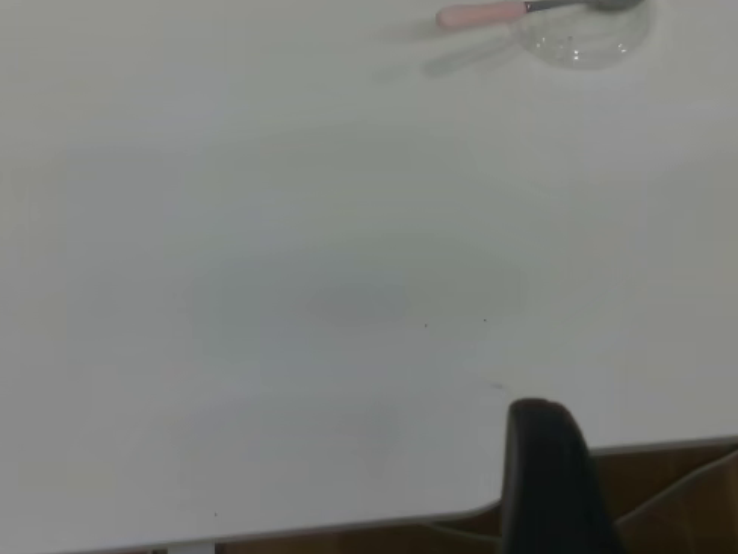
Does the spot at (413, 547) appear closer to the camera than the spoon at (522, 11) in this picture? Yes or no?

No

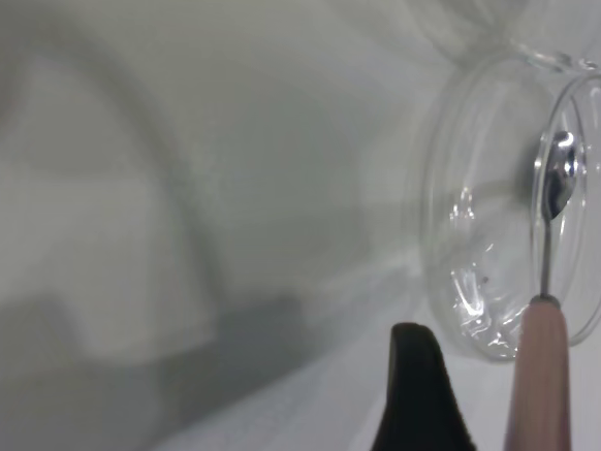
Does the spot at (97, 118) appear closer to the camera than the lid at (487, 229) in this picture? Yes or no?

Yes

